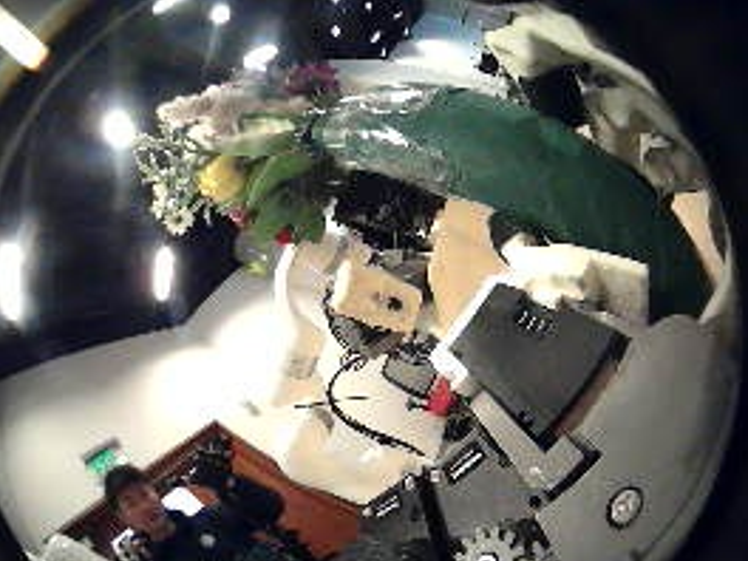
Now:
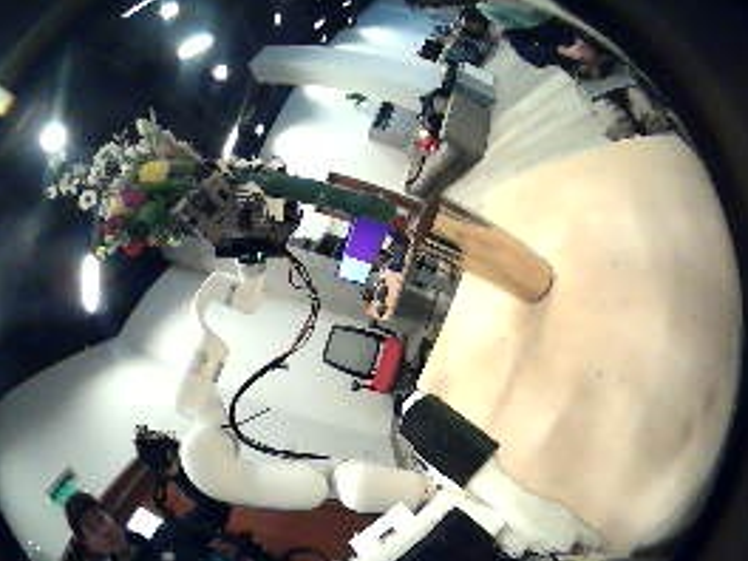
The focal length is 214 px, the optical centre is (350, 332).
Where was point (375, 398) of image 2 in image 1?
[429, 419]
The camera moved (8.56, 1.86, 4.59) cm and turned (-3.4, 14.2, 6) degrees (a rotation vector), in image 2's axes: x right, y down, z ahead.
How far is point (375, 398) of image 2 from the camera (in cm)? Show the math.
Match in image 1: (429, 419)
Lens distortion: small
With the camera's turn undone = (429, 419) rotated by (3.4, -14.2, -6) degrees = (379, 394)
Shift in x = 379 − 375 = 4 px, too small to triangulate
Depth by eye ≈ 240.8 cm
